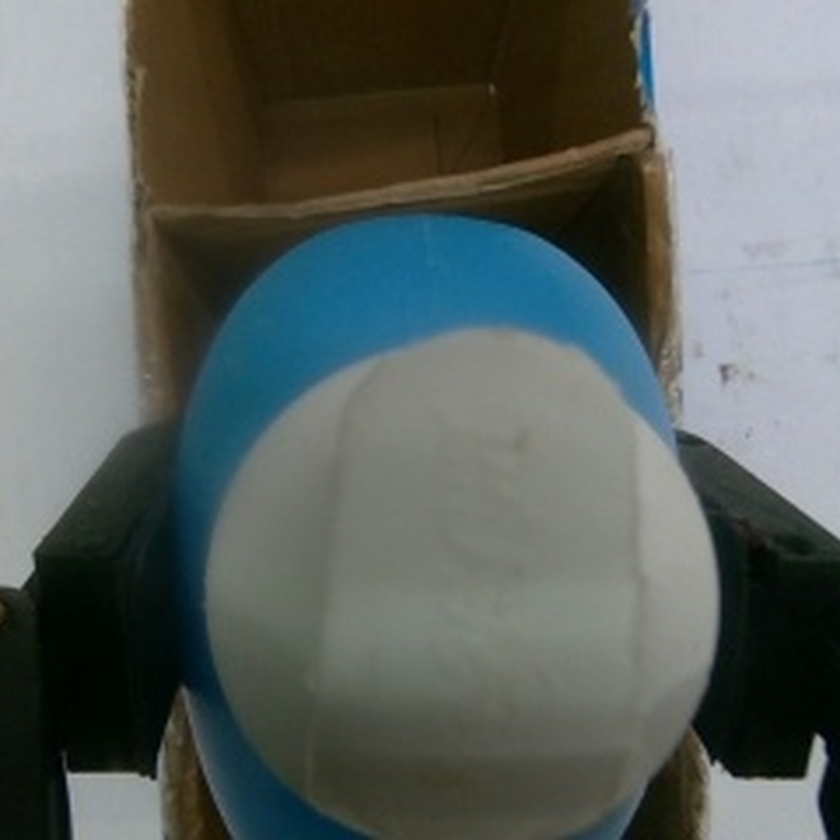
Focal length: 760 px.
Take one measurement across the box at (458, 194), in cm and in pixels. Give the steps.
True span ≈ 9.7 cm
Endpoints: (137, 208), (665, 186)
Span in the image = sqrt((665 - 137)^2 + (208 - 186)^2) = 528 px
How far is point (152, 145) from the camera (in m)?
0.15
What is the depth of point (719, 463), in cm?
9.1
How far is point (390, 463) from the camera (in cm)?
6.1
